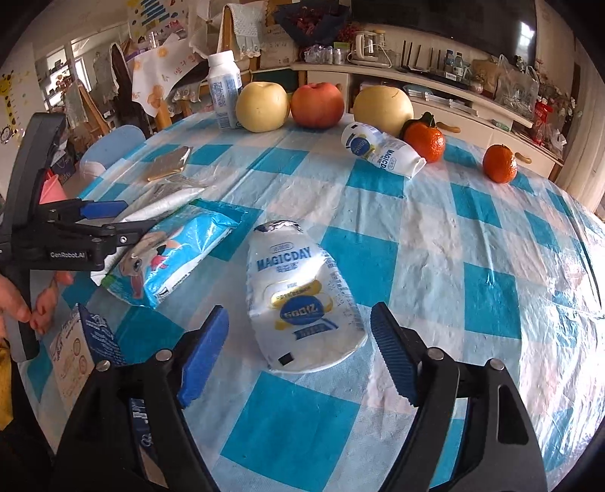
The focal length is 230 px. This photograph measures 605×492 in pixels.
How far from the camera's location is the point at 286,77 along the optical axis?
1.161 meters

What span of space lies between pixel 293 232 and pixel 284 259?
0.023m

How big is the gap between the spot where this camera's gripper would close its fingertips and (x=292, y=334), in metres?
0.024

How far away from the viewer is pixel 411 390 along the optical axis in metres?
0.062

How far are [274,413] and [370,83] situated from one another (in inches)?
55.12

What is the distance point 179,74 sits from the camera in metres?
0.954

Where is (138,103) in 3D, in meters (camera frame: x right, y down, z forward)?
(-1.005, -0.897, 0.978)

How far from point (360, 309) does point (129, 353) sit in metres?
0.157

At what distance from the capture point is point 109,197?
245 millimetres

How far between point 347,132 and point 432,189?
0.109 m

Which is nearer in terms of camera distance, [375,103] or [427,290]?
[427,290]

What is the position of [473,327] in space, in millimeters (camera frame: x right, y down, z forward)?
(113, 52, 112)

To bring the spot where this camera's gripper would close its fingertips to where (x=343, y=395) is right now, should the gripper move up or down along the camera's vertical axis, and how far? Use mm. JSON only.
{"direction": "down", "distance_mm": 40}

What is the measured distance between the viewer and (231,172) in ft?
0.785

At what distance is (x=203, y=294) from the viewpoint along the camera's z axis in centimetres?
14.4

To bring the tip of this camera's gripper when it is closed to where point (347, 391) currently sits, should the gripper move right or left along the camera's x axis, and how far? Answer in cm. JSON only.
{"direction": "right", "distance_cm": 2.4}

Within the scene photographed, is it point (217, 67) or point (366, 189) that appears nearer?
point (366, 189)

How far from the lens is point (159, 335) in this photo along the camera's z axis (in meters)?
0.124

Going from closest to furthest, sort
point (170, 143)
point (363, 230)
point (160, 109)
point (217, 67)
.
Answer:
point (363, 230) < point (217, 67) < point (170, 143) < point (160, 109)

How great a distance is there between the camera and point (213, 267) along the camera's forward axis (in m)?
0.158

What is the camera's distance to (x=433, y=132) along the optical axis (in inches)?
8.27

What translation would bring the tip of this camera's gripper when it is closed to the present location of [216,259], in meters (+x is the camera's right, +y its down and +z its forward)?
(-0.062, -0.028, 0.034)

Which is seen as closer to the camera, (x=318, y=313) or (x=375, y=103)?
(x=318, y=313)

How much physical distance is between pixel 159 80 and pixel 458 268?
4.970 ft

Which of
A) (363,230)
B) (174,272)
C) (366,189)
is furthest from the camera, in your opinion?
(366,189)

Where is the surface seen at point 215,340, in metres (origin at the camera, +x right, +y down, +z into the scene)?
(-0.037, 0.042, 0.093)

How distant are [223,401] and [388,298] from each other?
0.115 m
